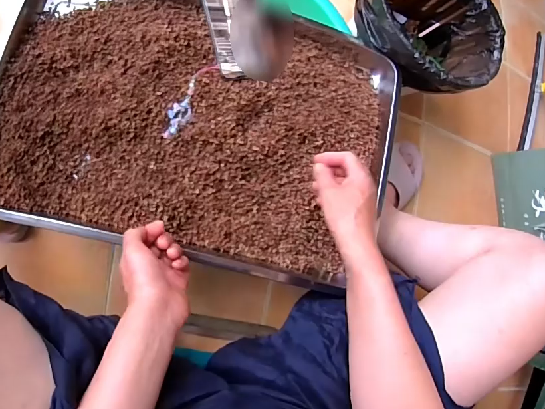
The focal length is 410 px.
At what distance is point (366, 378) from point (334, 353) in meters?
0.061

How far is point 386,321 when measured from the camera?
39.4cm

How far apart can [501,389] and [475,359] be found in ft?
2.430

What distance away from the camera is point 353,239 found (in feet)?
1.430

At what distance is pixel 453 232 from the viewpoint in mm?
530

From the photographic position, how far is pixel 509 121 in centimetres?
97.6

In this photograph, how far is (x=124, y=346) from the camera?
0.342 m

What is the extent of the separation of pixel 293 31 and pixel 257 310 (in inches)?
19.71

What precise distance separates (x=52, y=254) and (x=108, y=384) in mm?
418

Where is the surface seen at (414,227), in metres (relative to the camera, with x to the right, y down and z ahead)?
(0.218, 0.029, 0.602)

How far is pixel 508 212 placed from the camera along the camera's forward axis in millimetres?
906

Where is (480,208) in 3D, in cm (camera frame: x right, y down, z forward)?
(52.7, -1.1, 94.0)

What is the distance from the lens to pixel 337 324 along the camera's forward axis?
476mm

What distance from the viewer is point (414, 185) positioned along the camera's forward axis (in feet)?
2.714

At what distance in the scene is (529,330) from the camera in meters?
0.370

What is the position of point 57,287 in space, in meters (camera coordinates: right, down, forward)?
(-0.381, 0.140, 0.647)
